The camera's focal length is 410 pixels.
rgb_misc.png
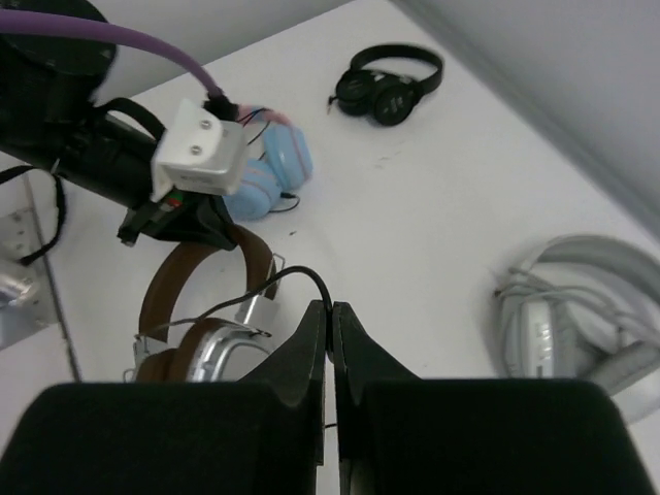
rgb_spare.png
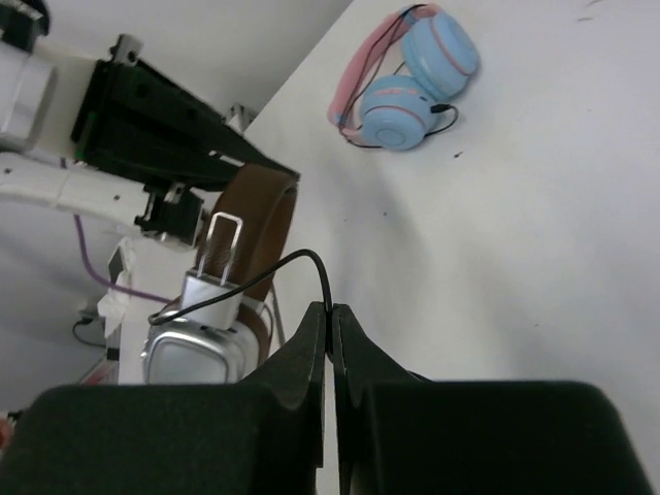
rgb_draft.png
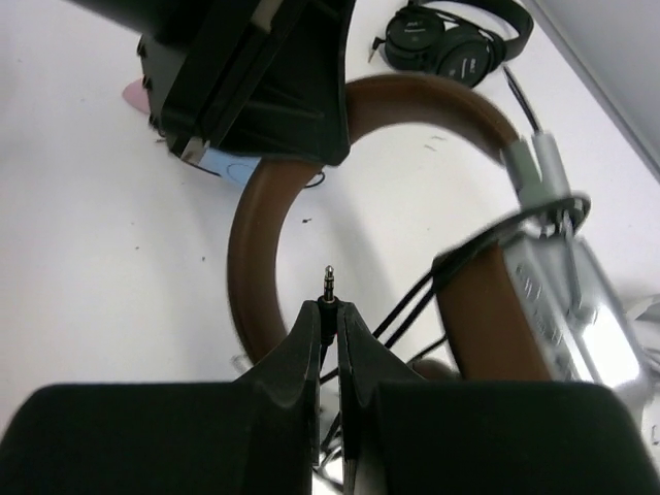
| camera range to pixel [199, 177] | 40.6 centimeters |
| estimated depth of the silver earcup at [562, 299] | 12.9 centimeters |
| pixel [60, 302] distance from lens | 35.2 centimeters |
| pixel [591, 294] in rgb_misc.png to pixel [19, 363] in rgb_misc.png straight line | 69.6 centimeters |
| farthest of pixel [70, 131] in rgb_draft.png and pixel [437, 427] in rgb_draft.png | Pixel [70, 131] in rgb_draft.png |
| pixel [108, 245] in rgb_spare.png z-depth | 114.3 centimeters |
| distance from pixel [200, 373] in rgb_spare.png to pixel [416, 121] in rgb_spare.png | 32.3 centimeters |
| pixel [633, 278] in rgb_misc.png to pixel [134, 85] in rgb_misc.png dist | 87.0 centimeters |
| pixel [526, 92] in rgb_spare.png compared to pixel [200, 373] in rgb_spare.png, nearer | Pixel [200, 373] in rgb_spare.png |
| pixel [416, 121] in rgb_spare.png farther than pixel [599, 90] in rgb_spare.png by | 7.8 centimeters |
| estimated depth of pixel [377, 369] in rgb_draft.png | 8.5 centimeters |
